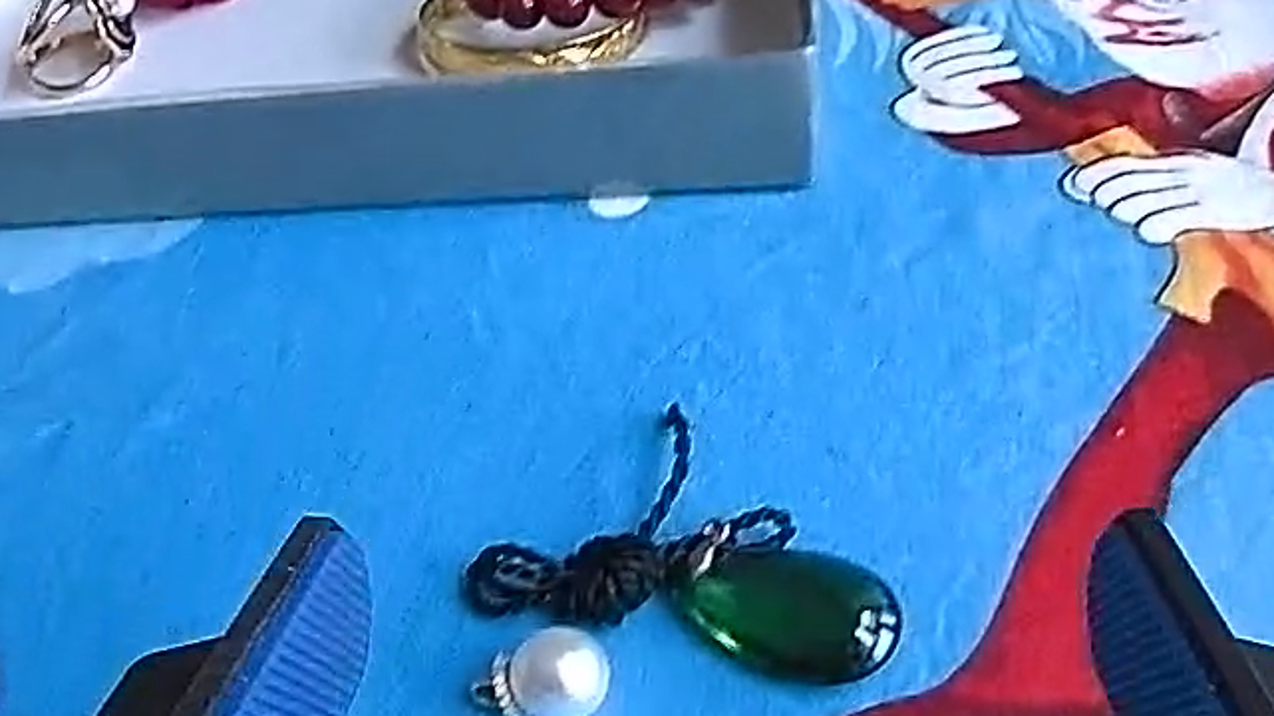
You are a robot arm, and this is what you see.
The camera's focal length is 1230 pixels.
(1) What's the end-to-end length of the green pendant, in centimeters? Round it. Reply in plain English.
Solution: The overall length of the green pendant works out to 3 centimeters.
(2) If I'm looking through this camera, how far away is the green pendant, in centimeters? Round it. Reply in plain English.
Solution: The depth of the green pendant is 17 centimeters.
